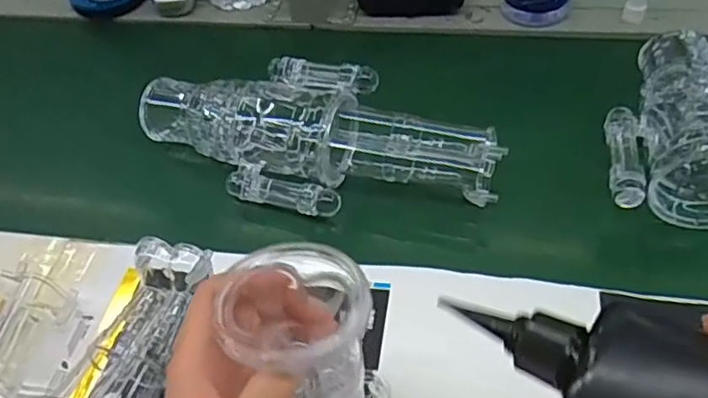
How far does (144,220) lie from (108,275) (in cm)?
75.0

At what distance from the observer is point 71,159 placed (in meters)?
1.076

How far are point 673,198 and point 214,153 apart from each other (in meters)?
0.353

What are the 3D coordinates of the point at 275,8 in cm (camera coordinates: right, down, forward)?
(-8.6, -20.9, 68.4)

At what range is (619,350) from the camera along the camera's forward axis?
0.718ft

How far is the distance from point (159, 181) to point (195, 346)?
0.921 metres

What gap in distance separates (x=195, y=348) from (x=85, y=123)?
2.943ft

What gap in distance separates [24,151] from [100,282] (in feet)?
2.280

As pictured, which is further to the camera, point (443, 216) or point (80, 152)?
point (80, 152)

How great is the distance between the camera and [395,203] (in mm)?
488

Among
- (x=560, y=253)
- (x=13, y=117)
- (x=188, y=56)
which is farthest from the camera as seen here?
(x=13, y=117)

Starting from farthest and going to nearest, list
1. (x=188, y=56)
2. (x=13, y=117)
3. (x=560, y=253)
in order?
(x=13, y=117), (x=188, y=56), (x=560, y=253)

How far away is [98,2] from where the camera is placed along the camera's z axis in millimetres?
674

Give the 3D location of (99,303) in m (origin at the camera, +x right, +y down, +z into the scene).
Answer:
(-0.183, 0.075, 0.448)

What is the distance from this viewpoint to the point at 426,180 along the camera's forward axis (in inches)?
19.12

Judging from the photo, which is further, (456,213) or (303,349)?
(456,213)

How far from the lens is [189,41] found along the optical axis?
749 millimetres

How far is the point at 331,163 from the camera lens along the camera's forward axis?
1.602 feet

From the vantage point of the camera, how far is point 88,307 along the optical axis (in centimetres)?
44.1

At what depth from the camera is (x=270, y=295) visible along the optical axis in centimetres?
31.6

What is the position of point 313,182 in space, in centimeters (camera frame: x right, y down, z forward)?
(-3.1, -1.3, 48.4)

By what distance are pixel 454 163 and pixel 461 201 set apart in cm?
3.1
